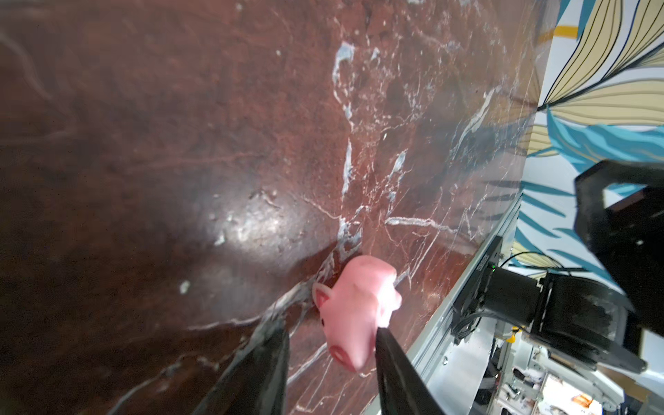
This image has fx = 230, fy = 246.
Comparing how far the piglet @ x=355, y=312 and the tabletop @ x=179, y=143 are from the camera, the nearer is the tabletop.
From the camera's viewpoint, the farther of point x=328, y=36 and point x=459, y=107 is point x=459, y=107.
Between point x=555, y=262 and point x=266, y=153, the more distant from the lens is point x=555, y=262.
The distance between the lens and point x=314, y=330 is 11.1 cm.
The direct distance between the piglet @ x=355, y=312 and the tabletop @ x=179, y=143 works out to 7.8 cm.
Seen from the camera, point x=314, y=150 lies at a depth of 8.9 cm.
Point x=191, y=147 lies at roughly 6.0 cm from the camera.
